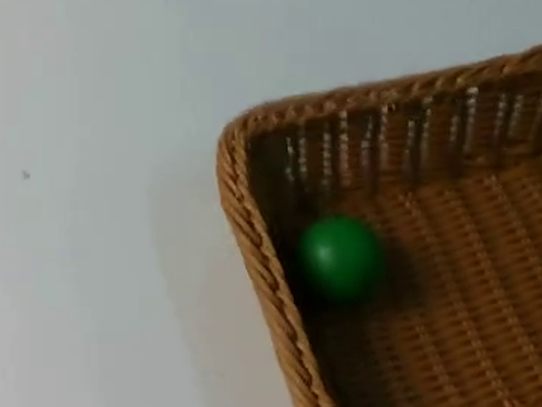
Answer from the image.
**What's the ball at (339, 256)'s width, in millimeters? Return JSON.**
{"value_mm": 40}

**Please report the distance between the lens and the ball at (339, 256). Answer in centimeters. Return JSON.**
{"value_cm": 45.0}

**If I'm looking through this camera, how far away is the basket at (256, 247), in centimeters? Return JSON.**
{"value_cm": 42.8}

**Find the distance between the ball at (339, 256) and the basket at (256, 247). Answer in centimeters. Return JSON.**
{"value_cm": 4.7}

